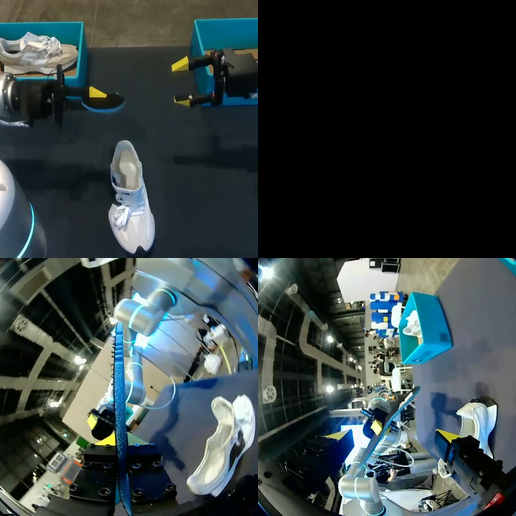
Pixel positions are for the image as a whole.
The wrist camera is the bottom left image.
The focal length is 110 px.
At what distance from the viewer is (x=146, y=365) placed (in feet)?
7.29

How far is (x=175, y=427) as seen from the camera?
0.54 metres

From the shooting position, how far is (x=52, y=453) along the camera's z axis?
4.79 meters

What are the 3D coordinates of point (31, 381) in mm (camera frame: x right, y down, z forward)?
(-4303, -284, 3659)

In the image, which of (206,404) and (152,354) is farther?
(152,354)

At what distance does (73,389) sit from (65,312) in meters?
4.47

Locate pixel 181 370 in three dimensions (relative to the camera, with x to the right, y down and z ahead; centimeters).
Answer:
(115.2, -37.0, 226.6)

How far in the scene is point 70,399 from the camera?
250.22 inches

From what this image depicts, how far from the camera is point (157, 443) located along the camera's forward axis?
579 millimetres

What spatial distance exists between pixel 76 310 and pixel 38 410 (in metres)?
6.03

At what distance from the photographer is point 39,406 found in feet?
16.83

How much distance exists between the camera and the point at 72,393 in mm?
6353

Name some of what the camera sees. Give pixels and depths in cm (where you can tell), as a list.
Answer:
- insole (119, 392): 8.4 cm
- shoe (222, 446)

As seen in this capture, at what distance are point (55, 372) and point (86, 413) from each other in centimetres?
422.7

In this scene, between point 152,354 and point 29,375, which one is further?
point 29,375

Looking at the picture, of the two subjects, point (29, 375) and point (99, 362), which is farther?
point (29, 375)

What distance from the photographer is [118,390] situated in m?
0.09

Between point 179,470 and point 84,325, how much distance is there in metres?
6.03
